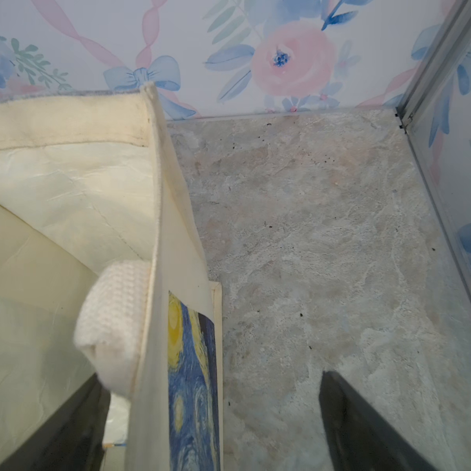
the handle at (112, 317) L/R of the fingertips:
Left
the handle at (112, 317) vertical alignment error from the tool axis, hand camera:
3 centimetres up
